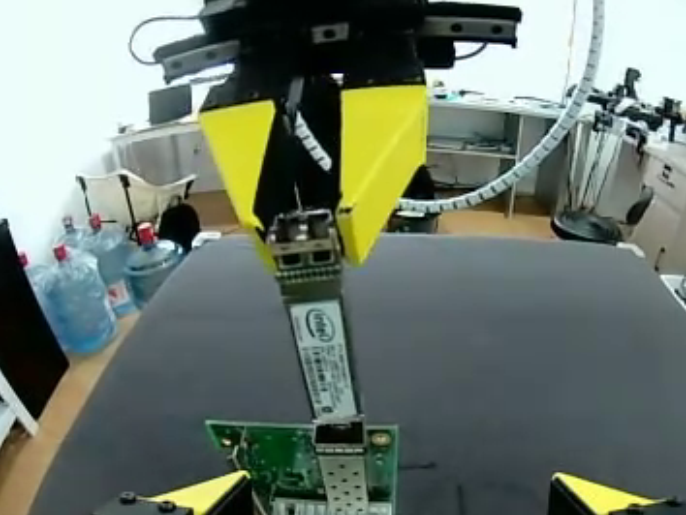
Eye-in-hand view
- the spot at (514, 161) observed depth: 2.44 m
- the spot at (400, 477) observed depth: 0.25 m
- the spot at (508, 219) observed depth: 2.58 m
- the spot at (103, 219) observed depth: 1.89 m
- the spot at (369, 444) observed depth: 0.12 m
- the spot at (491, 107) observed depth: 2.14 m
